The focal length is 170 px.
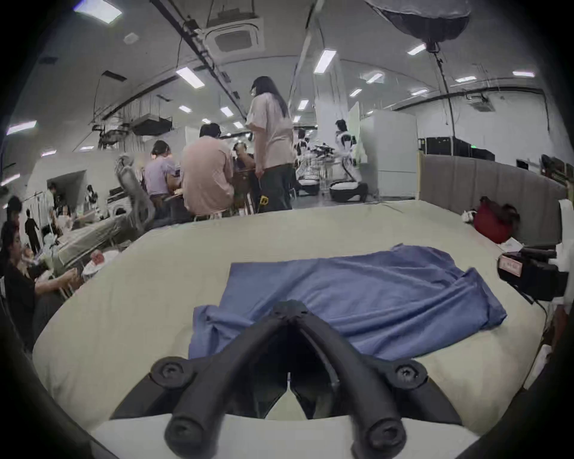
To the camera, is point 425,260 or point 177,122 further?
point 177,122

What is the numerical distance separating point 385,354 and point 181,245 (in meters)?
0.80

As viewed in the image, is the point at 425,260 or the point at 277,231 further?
the point at 277,231

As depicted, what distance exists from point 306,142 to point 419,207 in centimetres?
312.1

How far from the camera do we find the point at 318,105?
471.4 cm

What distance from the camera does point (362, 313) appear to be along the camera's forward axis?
0.28 m

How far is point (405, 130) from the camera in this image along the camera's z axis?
7.777ft

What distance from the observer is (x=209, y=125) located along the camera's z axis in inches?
48.57

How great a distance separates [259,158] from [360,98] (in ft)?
20.98

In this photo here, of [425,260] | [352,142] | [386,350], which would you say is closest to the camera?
[386,350]

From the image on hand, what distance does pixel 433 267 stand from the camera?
32.4 cm

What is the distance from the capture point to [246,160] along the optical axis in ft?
5.69

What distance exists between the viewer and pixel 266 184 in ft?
4.22

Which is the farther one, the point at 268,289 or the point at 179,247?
the point at 179,247

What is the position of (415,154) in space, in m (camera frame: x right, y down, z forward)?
(2.510, -1.498, 2.510)

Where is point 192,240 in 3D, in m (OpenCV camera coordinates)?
(-0.437, 0.046, 0.710)

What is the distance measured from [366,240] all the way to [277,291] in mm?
375

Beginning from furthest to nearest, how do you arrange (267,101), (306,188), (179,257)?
(306,188)
(267,101)
(179,257)

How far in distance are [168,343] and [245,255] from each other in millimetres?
358

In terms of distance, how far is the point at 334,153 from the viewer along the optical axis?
2.64 metres

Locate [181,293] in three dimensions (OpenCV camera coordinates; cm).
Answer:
(-27.6, 16.5, 37.1)

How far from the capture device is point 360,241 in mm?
555

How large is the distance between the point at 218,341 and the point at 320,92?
6603 millimetres
